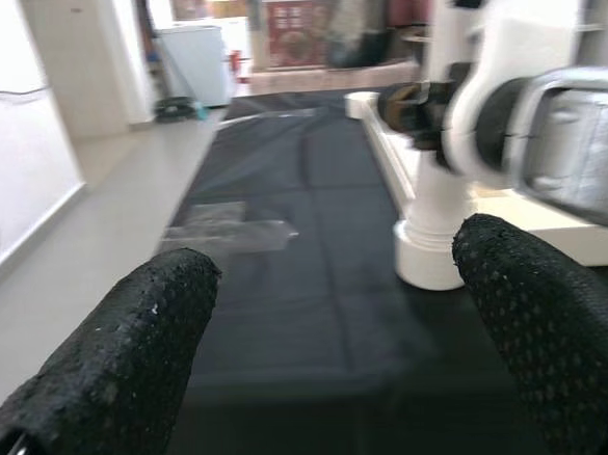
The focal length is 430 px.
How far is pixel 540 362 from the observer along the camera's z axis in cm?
6.9

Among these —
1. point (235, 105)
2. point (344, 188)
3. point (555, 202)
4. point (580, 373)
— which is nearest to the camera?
point (580, 373)

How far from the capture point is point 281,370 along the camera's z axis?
0.762 ft

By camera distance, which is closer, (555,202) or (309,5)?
(555,202)

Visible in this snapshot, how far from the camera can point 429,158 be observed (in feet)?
0.826

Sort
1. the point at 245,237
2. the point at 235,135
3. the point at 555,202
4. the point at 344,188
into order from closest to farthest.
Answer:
the point at 555,202
the point at 245,237
the point at 344,188
the point at 235,135

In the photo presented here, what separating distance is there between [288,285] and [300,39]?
98.0 centimetres

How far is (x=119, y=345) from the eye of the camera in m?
0.062

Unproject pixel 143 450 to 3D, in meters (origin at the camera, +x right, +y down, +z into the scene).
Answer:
(-0.025, 0.034, 0.066)

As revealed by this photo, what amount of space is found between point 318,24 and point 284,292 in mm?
994

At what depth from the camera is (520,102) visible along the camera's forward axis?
16.0cm

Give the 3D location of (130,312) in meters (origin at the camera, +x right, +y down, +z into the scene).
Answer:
(-0.027, 0.013, 0.067)

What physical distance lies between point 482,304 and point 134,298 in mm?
68

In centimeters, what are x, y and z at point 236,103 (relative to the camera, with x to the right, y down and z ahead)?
(-13.1, -24.1, 82.0)

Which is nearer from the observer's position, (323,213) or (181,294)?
(181,294)

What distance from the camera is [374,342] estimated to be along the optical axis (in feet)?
0.805

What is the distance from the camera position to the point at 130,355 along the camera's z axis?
62mm

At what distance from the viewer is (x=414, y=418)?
0.223 m

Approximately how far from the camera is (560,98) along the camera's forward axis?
0.142 metres

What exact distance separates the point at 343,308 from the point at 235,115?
550 millimetres

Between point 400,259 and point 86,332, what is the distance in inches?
9.87

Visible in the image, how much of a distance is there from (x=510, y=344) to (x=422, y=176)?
19.7 cm

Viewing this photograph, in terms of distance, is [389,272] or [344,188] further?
[344,188]
